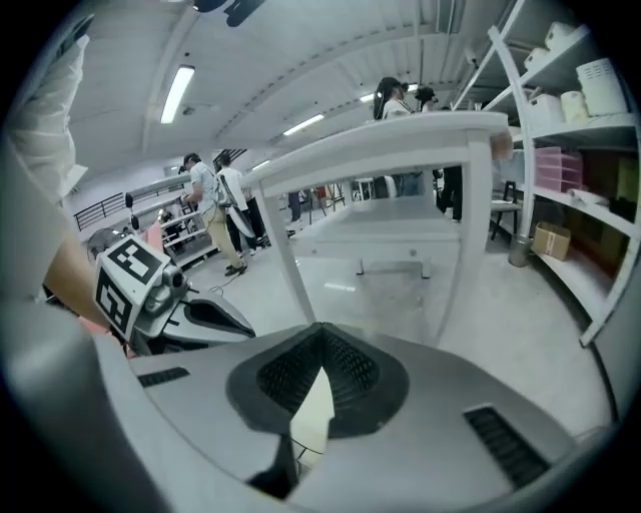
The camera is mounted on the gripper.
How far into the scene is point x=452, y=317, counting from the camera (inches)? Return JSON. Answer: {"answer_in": 11.6}
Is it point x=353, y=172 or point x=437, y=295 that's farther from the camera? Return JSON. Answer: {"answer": "point x=437, y=295"}
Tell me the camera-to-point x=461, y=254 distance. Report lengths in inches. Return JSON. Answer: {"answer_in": 9.9}
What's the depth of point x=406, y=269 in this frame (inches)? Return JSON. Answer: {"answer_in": 44.7}
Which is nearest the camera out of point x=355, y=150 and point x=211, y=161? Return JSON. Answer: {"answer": "point x=355, y=150"}
